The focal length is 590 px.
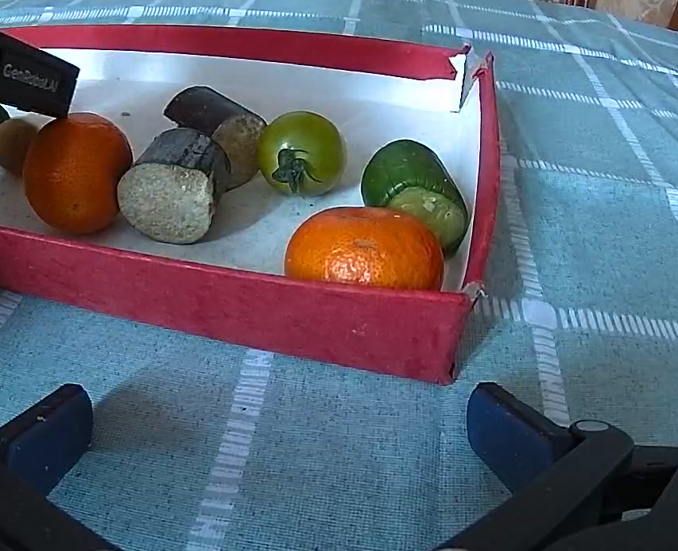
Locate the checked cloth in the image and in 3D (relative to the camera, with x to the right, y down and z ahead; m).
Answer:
(645, 277), at (0.122, 0.002, 0.214)

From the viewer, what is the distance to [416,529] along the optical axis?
0.437 feet

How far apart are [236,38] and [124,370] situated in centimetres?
20.9

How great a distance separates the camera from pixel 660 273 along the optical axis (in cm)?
21.7

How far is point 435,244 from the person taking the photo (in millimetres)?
166

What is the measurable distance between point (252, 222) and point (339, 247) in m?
0.069

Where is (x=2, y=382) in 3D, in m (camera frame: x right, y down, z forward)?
(-0.099, 0.033, 0.155)

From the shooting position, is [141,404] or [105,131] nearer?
[141,404]

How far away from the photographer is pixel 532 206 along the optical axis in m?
0.247

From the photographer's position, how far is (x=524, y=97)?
1.126 ft

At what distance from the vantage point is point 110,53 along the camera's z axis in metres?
0.315

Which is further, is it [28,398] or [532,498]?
[28,398]

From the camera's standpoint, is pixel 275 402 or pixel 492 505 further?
pixel 275 402

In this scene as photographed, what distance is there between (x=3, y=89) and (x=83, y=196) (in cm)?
4.7

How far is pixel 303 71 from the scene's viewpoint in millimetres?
303

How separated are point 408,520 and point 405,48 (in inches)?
9.28

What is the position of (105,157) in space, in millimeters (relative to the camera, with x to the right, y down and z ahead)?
(-79, -40, 189)

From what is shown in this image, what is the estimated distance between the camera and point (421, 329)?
153 mm
